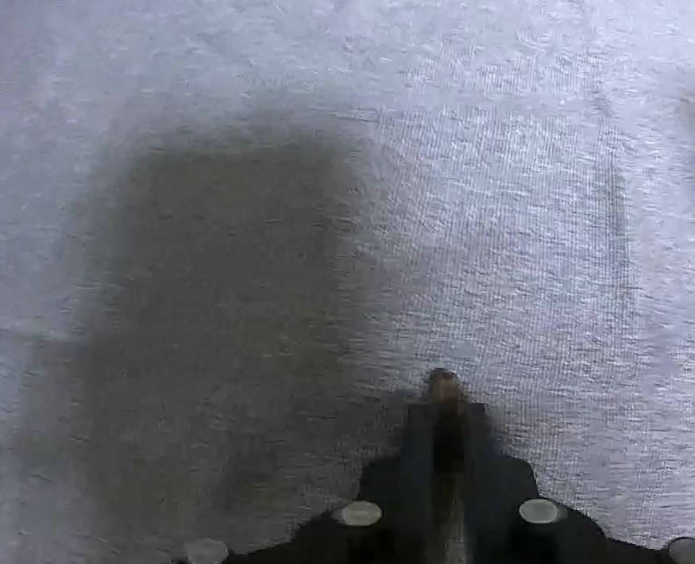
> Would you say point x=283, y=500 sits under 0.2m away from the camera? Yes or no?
Yes.
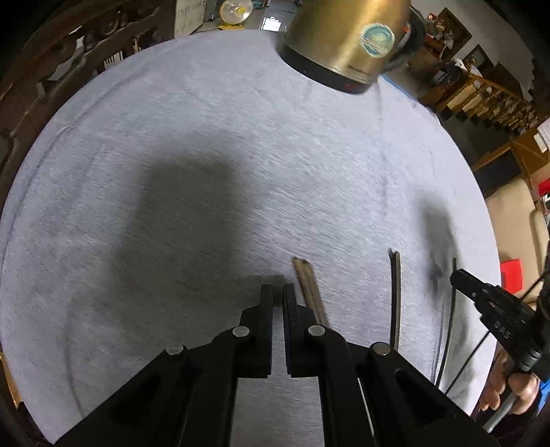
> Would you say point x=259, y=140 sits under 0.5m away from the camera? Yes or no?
Yes.
